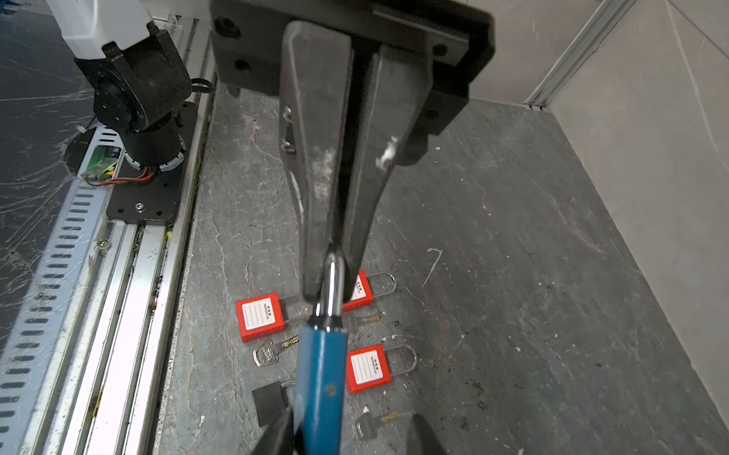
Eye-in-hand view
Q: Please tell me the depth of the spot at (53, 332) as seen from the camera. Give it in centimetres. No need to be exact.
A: 28cm
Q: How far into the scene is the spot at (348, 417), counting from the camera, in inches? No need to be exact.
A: 13in
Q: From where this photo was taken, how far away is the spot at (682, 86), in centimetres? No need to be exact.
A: 55cm
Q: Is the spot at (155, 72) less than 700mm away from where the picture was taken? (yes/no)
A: yes
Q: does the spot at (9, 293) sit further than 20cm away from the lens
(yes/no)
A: yes
